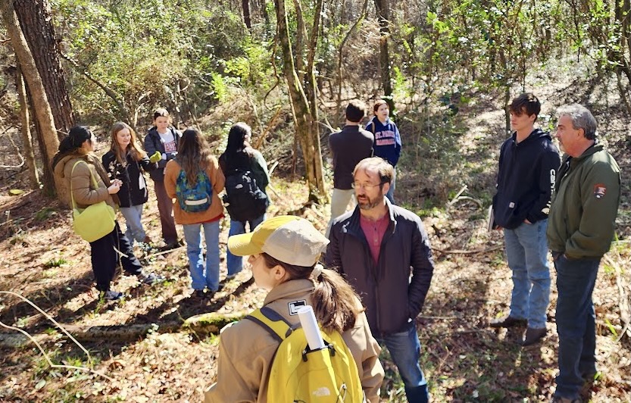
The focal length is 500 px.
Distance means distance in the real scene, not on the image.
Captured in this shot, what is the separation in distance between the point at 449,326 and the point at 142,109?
1107 centimetres

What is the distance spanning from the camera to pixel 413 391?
315 cm

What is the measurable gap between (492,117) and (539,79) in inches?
83.9

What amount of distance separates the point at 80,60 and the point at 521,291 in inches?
463

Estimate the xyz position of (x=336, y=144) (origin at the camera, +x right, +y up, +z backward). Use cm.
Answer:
(25, 68, -586)

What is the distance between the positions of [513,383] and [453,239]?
3303mm

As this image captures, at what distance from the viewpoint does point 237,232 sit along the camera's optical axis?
17.8ft

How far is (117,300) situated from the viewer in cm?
526

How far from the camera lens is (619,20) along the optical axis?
9.25m

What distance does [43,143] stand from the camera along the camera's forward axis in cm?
813

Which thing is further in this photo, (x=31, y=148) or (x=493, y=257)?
(x=31, y=148)

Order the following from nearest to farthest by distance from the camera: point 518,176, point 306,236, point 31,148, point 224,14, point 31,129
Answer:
point 306,236, point 518,176, point 31,148, point 31,129, point 224,14

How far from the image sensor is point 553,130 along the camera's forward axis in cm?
961

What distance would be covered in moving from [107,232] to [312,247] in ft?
12.1

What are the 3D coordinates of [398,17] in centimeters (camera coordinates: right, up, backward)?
(235, 519, -1402)

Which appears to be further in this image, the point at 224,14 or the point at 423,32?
the point at 224,14

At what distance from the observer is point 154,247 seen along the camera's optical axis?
6641 millimetres

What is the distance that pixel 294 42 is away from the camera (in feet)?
44.1

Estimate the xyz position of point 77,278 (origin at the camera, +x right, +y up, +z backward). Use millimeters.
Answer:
(-2811, -909, -5863)

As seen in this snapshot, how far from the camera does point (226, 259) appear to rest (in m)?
5.70

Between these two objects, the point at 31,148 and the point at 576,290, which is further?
the point at 31,148

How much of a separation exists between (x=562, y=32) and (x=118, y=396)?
9305 millimetres

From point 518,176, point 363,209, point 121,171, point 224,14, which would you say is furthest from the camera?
point 224,14
